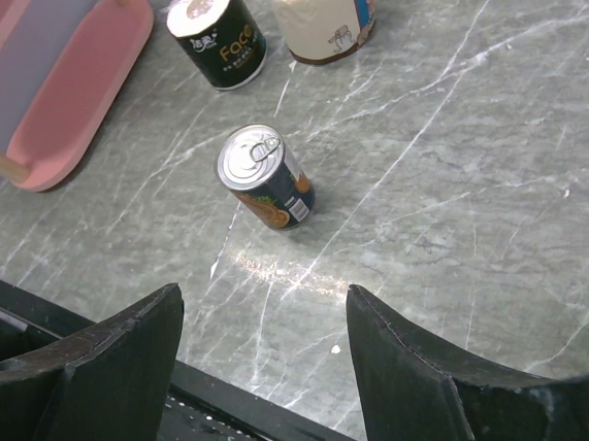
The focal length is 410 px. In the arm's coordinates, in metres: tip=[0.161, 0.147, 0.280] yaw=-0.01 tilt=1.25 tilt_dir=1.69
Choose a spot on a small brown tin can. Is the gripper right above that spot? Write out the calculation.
Small brown tin can: at (256, 165)
Where the gripper would land: (382, 356)
Error right in the picture ≈ -0.088 m
Error up in the picture ≈ 0.171 m
Picture right, in the arm's axes = (cos(yaw), sin(yaw)) = (cos(-0.01), sin(-0.01)) = (1.000, -0.010)
Picture up, in the arm's axes = (-sin(yaw), cos(yaw)) = (0.010, 1.000)
Move = error right * picture right + error up * picture up = -0.088 * (1.000, -0.010) + 0.171 * (0.010, 1.000) = (-0.086, 0.172) m
New position = tip + move = (0.161, 0.147) + (-0.086, 0.172) = (0.075, 0.319) m
Distance to move = sqrt((-0.086)^2 + 0.172^2) = 0.192 m
Lined up (within 0.02 m)? 0.192 >= 0.02, so no
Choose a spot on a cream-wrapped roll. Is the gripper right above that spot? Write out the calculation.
Cream-wrapped roll: at (323, 31)
Where the gripper would land: (382, 356)
Error right in the picture ≈ -0.029 m
Error up in the picture ≈ 0.374 m
Picture right, in the arm's axes = (cos(yaw), sin(yaw)) = (cos(-0.01), sin(-0.01)) = (1.000, -0.010)
Picture up, in the arm's axes = (-sin(yaw), cos(yaw)) = (0.010, 1.000)
Move = error right * picture right + error up * picture up = -0.029 * (1.000, -0.010) + 0.374 * (0.010, 1.000) = (-0.025, 0.374) m
New position = tip + move = (0.161, 0.147) + (-0.025, 0.374) = (0.136, 0.521) m
Distance to move = sqrt((-0.025)^2 + 0.374^2) = 0.375 m
Lined up (within 0.02 m)? 0.375 >= 0.02, so no
